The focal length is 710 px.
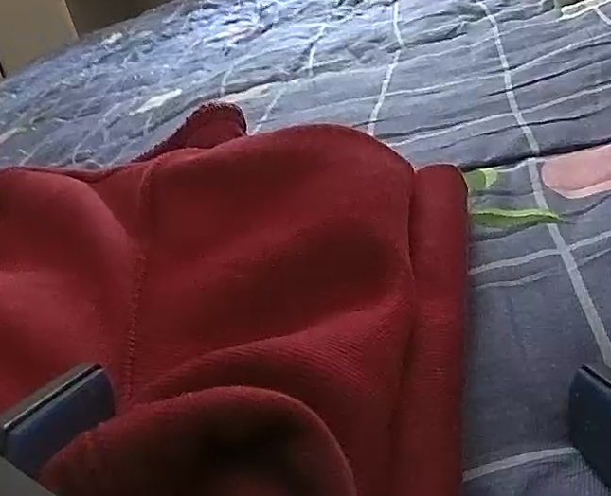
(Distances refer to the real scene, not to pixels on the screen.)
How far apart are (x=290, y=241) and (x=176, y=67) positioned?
2.006 feet

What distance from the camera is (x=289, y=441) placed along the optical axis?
0.373 ft

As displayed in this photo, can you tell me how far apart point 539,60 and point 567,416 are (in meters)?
0.269

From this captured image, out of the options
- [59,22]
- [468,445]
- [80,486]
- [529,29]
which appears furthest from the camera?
[59,22]

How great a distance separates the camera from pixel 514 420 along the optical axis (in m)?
0.146

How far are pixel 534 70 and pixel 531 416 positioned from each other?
24.6 cm

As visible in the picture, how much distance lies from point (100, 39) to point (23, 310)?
1176 millimetres

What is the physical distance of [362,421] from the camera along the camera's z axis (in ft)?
0.431

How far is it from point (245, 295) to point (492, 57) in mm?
278

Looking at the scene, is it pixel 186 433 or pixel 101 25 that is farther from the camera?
pixel 101 25

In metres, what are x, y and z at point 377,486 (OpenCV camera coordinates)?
(0.013, 0.043, 0.123)

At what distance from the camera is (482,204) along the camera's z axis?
0.240 m

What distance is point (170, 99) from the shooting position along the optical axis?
1.843ft

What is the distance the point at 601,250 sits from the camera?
0.615ft

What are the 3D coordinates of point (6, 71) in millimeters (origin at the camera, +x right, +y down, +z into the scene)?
(-905, -517, 1953)

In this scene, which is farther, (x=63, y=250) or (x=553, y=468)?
(x=63, y=250)

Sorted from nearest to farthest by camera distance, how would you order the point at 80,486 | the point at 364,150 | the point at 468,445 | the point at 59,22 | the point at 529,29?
the point at 80,486
the point at 468,445
the point at 364,150
the point at 529,29
the point at 59,22

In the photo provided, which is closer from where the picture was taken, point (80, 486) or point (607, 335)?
point (80, 486)

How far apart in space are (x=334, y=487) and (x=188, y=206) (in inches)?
4.70

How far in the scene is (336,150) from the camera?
0.207 metres

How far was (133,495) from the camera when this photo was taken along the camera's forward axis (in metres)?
0.114

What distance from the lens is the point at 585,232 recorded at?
199mm

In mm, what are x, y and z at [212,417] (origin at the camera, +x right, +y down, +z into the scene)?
(-15, 28, 114)
